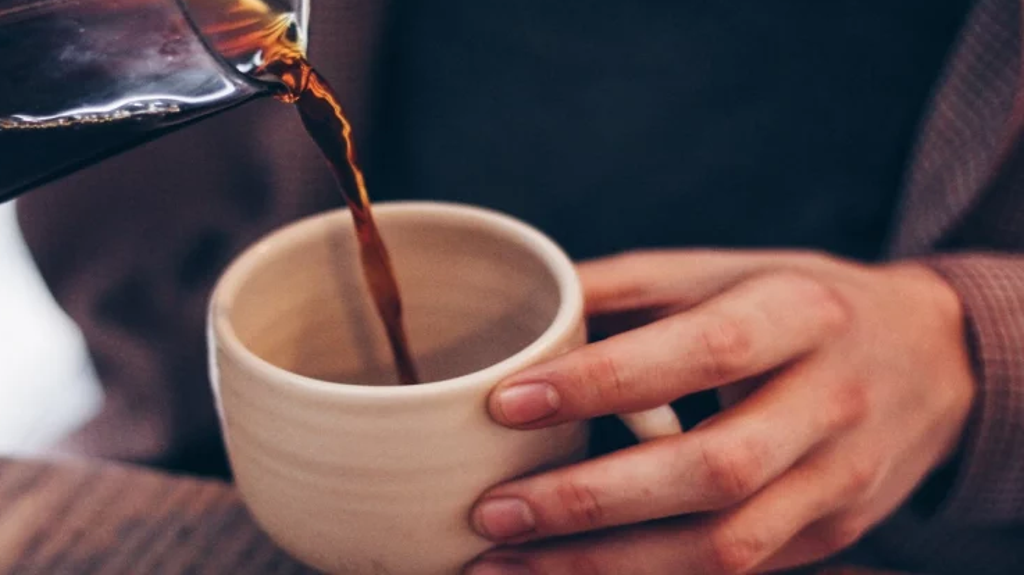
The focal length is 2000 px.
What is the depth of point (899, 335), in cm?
52.8
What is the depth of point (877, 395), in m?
0.513
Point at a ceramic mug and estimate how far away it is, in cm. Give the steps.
Location: (350, 400)
Endpoints: (252, 507), (550, 242)
Apparent size = sqrt((550 - 252)**2 + (507 - 242)**2) = 399 px
True size ~ 9.4 cm
Depth = focal length * true size / apparent size = 2000 * 9.4 / 399 = 47.1 cm
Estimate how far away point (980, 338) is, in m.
0.549
